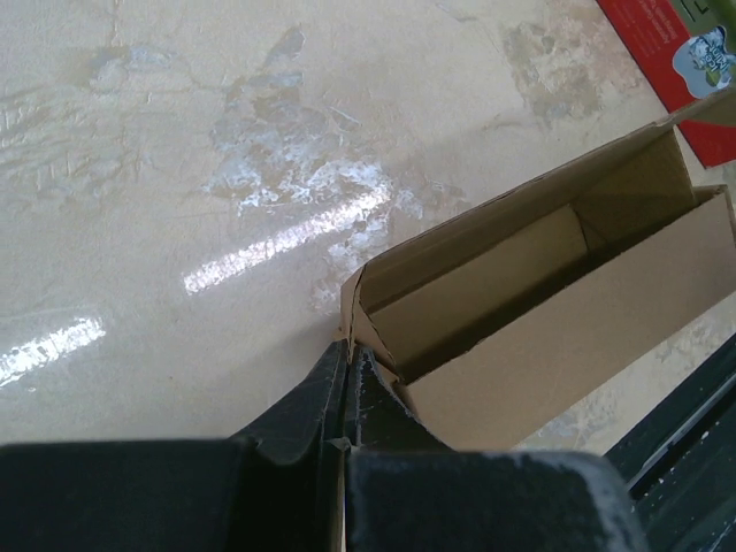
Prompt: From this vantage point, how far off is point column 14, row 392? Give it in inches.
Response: 7.9 inches

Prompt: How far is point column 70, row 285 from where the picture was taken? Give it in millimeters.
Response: 212 millimeters

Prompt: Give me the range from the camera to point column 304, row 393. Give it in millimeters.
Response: 99 millimeters

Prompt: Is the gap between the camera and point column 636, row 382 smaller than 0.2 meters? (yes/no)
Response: no

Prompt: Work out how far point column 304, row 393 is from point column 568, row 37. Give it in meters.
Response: 0.363 meters

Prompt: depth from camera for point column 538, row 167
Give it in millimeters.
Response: 317 millimeters

